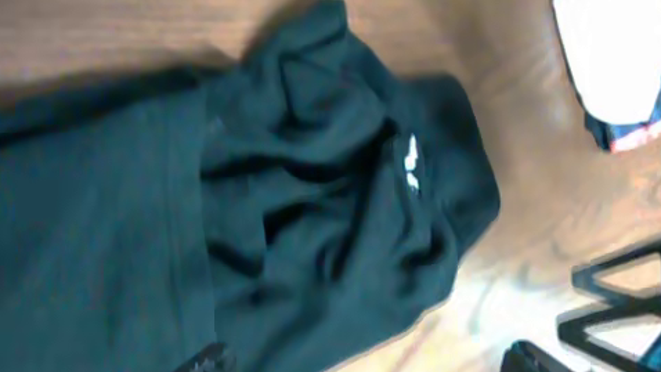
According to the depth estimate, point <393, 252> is 33 centimeters from the camera.
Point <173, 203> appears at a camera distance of 25 centimeters.
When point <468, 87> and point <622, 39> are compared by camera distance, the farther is point <622, 39>.
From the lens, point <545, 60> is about 52 centimeters away.
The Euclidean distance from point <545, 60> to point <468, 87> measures 15 centimeters.
